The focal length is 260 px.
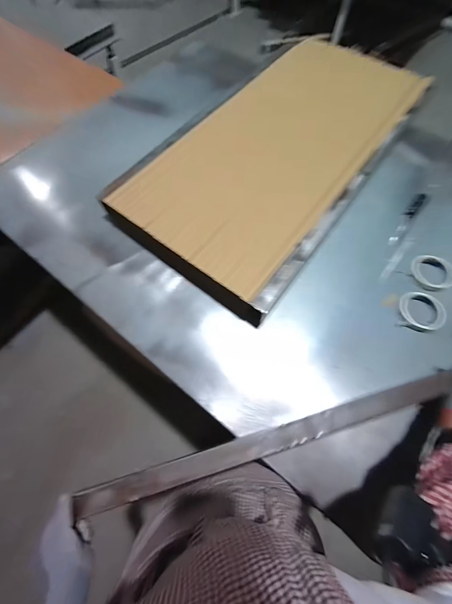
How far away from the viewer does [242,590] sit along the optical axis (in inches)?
8.04

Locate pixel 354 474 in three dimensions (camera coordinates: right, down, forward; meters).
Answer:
(0.252, 0.336, 0.514)

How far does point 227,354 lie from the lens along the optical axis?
61.4cm

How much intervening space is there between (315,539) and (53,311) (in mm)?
1665

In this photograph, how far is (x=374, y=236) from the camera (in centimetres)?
72.3

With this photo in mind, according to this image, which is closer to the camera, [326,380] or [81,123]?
[326,380]

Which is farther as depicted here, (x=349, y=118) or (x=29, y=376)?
(x=29, y=376)

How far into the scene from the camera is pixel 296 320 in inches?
25.30

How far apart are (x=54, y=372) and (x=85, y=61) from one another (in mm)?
1697

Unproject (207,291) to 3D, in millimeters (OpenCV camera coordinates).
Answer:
(-47, -26, 663)

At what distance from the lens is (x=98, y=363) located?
5.334 ft

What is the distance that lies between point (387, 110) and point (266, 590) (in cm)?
105.3

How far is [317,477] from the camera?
510 millimetres

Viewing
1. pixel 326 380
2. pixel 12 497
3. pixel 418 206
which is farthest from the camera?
pixel 12 497

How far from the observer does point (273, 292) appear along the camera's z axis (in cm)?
58.1

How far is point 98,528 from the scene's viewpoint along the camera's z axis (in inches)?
39.38

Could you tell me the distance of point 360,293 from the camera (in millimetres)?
665

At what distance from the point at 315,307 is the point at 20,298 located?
1587mm

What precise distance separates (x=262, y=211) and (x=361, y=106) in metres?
0.467

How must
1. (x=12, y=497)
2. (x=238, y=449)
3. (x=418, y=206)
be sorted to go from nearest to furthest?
1. (x=238, y=449)
2. (x=418, y=206)
3. (x=12, y=497)

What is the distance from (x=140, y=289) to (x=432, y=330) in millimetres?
700

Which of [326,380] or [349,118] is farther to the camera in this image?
[349,118]

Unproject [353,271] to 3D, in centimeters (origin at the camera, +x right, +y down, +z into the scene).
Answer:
(33.1, -7.8, 68.6)
